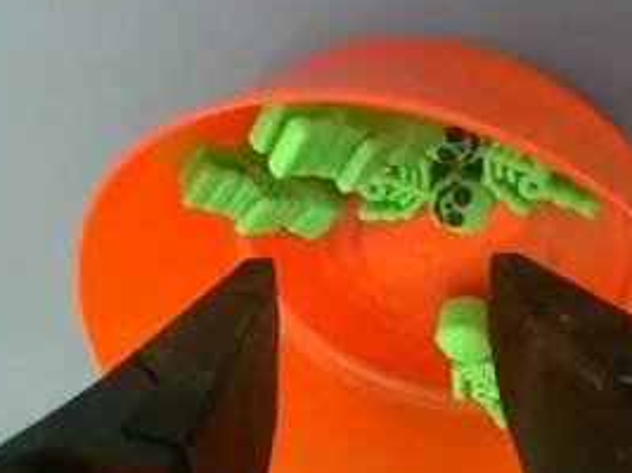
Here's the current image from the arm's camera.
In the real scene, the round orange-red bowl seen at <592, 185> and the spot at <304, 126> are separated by 4.2 cm, point to point.
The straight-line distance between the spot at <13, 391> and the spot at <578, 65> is 21.7 cm.
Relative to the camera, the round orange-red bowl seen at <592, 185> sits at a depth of 10.0 cm.
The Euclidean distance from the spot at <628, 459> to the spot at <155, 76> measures 13.1 cm.
